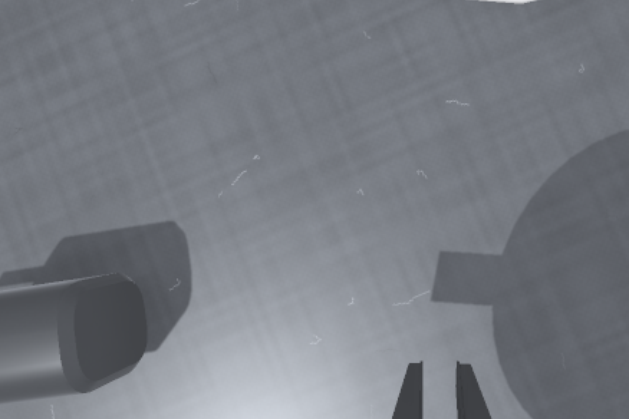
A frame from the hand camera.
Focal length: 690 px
Relative to the jaws and in their own frame, the plug at pixel (49, 339) is 0.086 metres left, 0.003 metres up and 0.007 metres forward.
